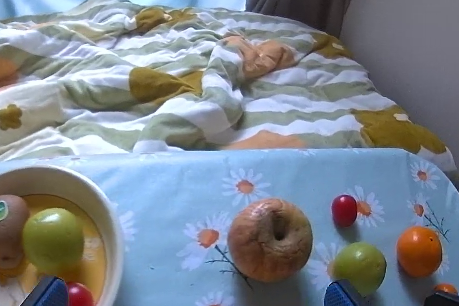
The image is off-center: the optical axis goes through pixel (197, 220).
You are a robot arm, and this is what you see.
<question>Give the kiwi's coordinates in the camera frame, in inches, with axes x right, y down, z forward.</question>
<answer>-6.7, 1.2, 9.0</answer>
